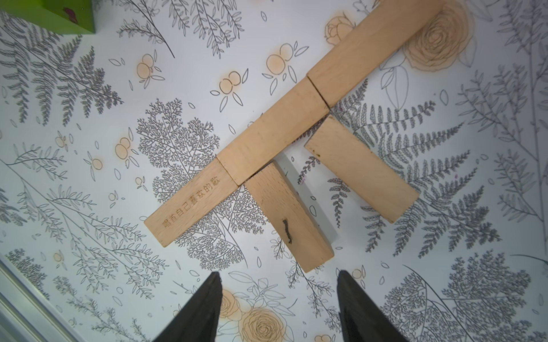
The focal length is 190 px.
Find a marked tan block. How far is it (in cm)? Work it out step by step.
Location: (339, 150)
Edges: (317, 130), (405, 210)
Size in pixels = sqrt((405 - 317)**2 + (210 - 130)**2) = 119 px
Actual size ~ 7.4 cm
Depth = focal length * actual size / size in pixels = 190 * 7.4 / 119 = 11.8 cm
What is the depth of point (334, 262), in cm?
14.9
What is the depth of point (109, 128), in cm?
14.6
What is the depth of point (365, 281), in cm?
15.0
